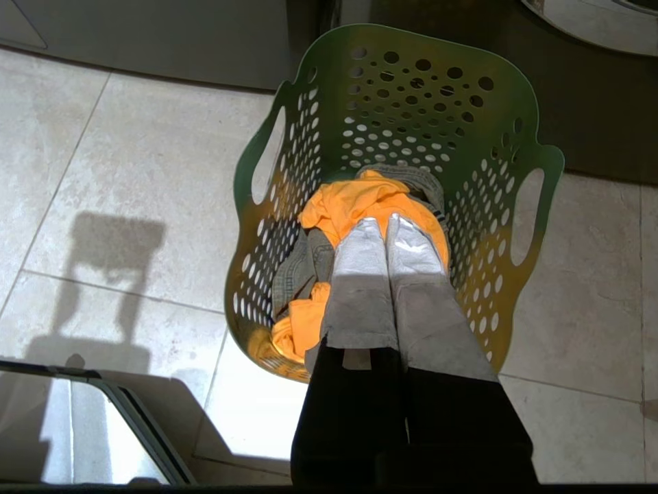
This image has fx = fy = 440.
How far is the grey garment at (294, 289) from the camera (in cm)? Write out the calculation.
Real span ≈ 14.2 cm
Opposite edges: (277, 320), (325, 235)
Apparent span = √((325 − 277)² + (320 − 235)²) = 98 px
Distance from the camera = focal length × real span ÷ apparent span = 440 × 14.2 ÷ 98 = 63.8 cm
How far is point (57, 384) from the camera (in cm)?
42.4
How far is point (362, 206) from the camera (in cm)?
63.7
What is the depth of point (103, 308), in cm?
70.8
